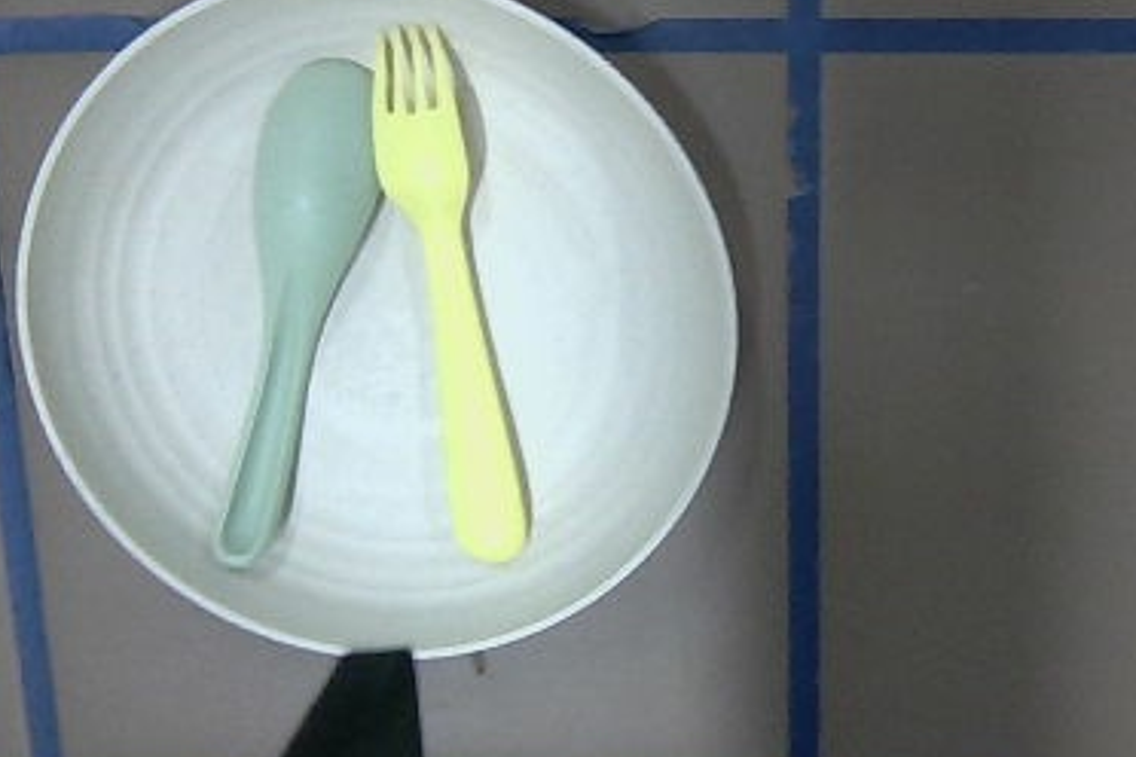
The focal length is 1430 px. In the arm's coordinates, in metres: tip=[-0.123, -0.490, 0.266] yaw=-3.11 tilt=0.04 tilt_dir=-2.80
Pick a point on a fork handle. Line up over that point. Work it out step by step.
Fork handle: pixel (484, 462)
Spot straight below the gripper: (769, 289)
Offset right in the picture: about -0.086 m
Offset up in the picture: about -0.048 m
Picture right, in the arm's axes = (cos(yaw), sin(yaw)) = (cos(-3.11), sin(-3.11)) = (-1.000, -0.032)
Picture up, in the arm's axes = (-sin(yaw), cos(yaw)) = (0.032, -1.000)
Move = offset right * picture right + offset up * picture up = -0.086 * (-1.000, -0.032) + (-0.048) * (0.032, -1.000) = (0.084, 0.051) m
Goal = tip + move = (-0.123, -0.490) + (0.084, 0.051) = (-0.039, -0.439) m
Distance to move = sqrt(0.084^2 + 0.051^2) = 0.098 m
Lined up before the move (within 0.02 m)? 0.098 >= 0.02, so no
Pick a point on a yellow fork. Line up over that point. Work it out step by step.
Yellow fork: pixel (416, 90)
Spot straight below the gripper: (769, 289)
Offset right in the picture: about -0.097 m
Offset up in the picture: about 0.061 m
Picture right, in the arm's axes = (cos(yaw), sin(yaw)) = (cos(-3.11), sin(-3.11)) = (-1.000, -0.032)
Picture up, in the arm's axes = (-sin(yaw), cos(yaw)) = (0.032, -1.000)
Move = offset right * picture right + offset up * picture up = -0.097 * (-1.000, -0.032) + 0.061 * (0.032, -1.000) = (0.099, -0.058) m
Goal = tip + move = (-0.123, -0.490) + (0.099, -0.058) = (-0.024, -0.548) m
Distance to move = sqrt(0.099^2 + (-0.058)^2) = 0.115 m
Lined up before the move (within 0.02 m)? 0.115 >= 0.02, so no
